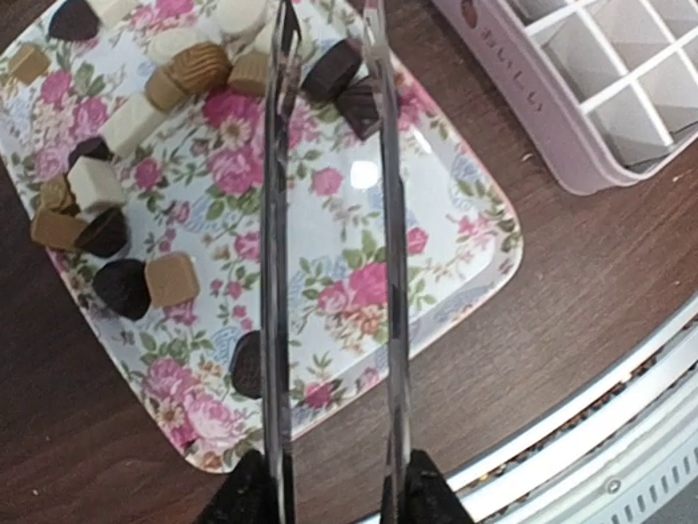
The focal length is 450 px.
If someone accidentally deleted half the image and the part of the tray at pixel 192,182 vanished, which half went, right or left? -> left
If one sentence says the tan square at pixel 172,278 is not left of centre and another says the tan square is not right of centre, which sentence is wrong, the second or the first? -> the first
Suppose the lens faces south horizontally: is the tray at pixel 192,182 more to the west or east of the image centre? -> east
